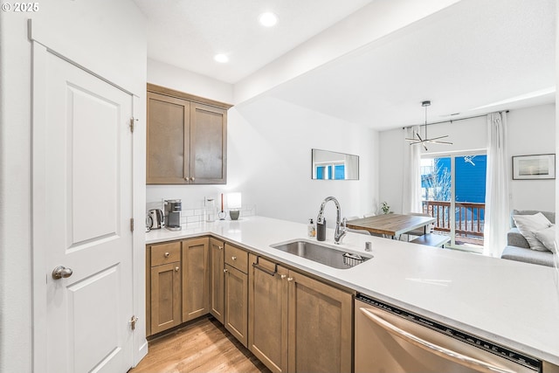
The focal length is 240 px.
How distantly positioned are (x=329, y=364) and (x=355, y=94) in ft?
11.0

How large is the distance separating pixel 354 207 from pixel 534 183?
9.73ft

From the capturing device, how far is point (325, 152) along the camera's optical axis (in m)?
4.57

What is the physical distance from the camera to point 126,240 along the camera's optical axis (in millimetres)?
1728

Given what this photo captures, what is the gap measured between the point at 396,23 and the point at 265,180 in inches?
96.7

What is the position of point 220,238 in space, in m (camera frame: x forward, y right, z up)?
(2.19, -0.53, -0.47)

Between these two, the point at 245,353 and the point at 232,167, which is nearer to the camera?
the point at 245,353

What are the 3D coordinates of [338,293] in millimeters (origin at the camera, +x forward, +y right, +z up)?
(1199, 291, -530)

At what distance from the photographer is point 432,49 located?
7.68ft

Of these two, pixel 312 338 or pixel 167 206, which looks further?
pixel 167 206

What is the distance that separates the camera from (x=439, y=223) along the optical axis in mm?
5336

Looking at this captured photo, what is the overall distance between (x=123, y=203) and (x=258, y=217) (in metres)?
1.87

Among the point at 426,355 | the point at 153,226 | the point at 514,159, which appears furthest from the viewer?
the point at 514,159

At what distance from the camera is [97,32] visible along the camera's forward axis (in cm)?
146

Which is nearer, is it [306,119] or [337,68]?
[337,68]

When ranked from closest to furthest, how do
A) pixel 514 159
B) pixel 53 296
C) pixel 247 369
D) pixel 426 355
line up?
pixel 426 355 < pixel 53 296 < pixel 247 369 < pixel 514 159

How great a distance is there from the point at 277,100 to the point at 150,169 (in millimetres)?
2245

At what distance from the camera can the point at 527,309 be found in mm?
898

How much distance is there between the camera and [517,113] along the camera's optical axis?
168 inches

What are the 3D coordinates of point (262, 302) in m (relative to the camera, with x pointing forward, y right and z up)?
(1.69, -0.12, -0.81)

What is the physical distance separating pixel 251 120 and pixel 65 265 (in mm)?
2672

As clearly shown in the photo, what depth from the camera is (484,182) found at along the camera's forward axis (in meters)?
4.79

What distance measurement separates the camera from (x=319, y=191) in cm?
445
